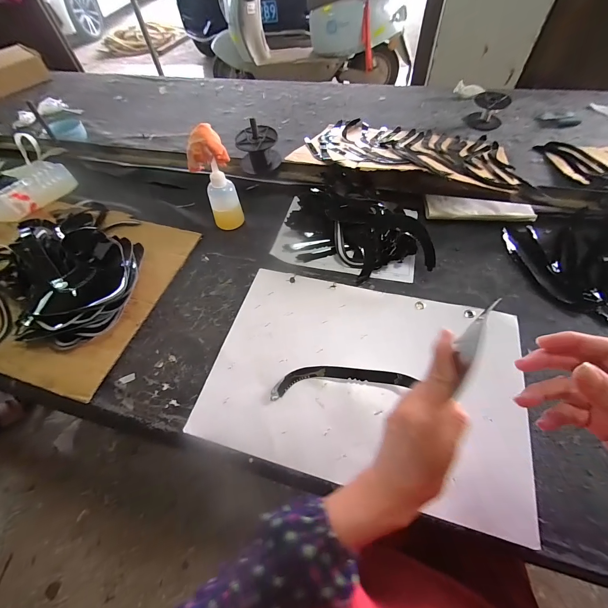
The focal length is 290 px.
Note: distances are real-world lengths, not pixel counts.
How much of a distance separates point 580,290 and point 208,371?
26.29 inches

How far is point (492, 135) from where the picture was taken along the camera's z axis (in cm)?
87.7

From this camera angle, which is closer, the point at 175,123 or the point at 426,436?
the point at 426,436

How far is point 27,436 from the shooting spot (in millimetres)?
1234

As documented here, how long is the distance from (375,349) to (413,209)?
0.373 m

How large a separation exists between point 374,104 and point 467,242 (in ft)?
2.254

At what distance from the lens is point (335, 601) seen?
0.232 m

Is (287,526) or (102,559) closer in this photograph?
(287,526)

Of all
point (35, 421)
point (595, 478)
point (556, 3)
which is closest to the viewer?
point (595, 478)

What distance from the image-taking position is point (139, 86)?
4.098 feet

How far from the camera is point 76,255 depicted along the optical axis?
61.0cm

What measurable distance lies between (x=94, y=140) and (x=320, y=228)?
2.844 feet

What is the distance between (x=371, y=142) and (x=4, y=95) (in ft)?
5.517

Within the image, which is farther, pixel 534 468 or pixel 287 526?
pixel 534 468

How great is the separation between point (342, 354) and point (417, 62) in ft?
8.070

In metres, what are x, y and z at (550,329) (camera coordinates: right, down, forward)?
(0.403, 0.042, 0.475)

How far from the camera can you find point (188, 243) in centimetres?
64.4

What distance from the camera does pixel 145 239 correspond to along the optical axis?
0.644 m

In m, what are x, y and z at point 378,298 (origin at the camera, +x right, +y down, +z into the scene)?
(0.137, -0.011, 0.538)

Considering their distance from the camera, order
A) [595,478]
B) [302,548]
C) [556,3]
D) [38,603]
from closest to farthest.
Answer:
1. [302,548]
2. [595,478]
3. [38,603]
4. [556,3]

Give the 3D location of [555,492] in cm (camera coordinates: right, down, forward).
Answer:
(30.9, 23.2, 35.8)

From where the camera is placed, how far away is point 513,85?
1776mm

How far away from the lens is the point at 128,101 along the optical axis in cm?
116.9
